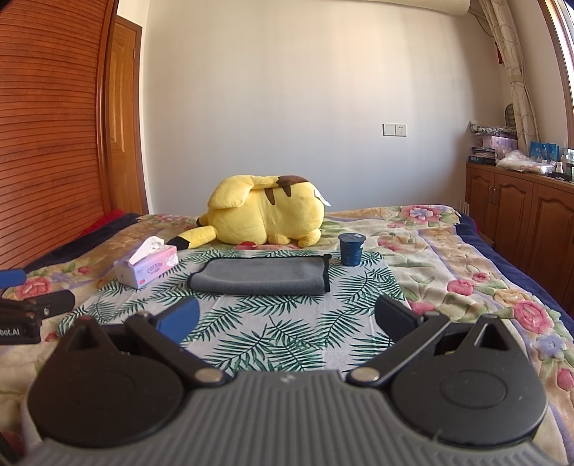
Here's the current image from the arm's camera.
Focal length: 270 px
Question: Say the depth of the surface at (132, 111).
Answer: I'd estimate 1651 mm.

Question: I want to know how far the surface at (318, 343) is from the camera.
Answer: The depth is 364 mm.

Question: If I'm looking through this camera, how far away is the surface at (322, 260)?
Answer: Looks like 628 mm.

